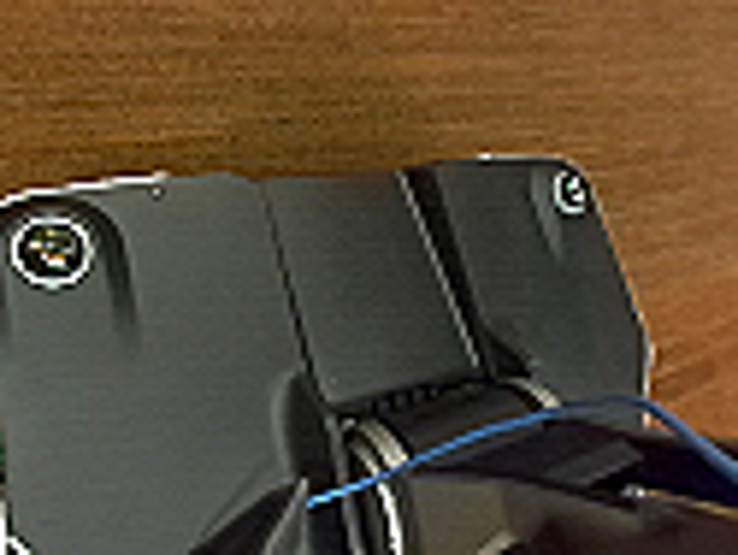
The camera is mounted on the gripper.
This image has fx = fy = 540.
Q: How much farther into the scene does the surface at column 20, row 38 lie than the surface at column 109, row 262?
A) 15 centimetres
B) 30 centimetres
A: B
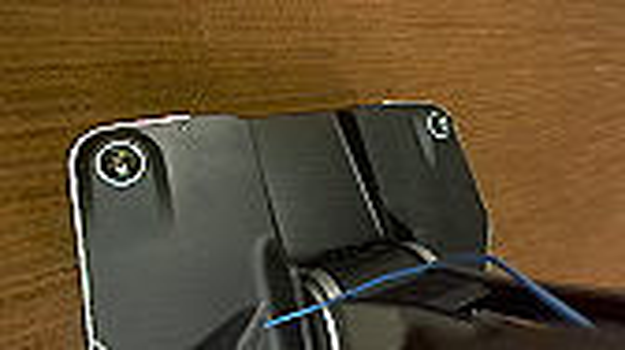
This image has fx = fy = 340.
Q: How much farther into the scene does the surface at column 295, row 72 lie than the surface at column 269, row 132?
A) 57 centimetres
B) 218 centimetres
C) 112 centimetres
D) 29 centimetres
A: D
